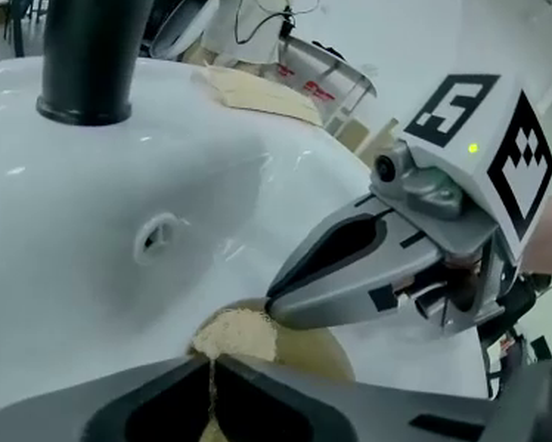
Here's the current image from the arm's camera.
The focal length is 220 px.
Between the spot at pixel x=390, y=229 and the spot at pixel x=338, y=163, the more distant from the lens is the spot at pixel x=338, y=163.
Between the spot at pixel x=406, y=158 and the spot at pixel x=343, y=225, the more distant from the lens is the spot at pixel x=343, y=225.
Between the spot at pixel x=332, y=317 and the spot at pixel x=201, y=77, the more distant from the lens is the spot at pixel x=201, y=77.
Straight-line distance, the spot at pixel x=338, y=163 to the spot at pixel x=201, y=77: 18.4 cm.
From the viewpoint of this photo, the spot at pixel x=391, y=289 is 11.3 cm away.
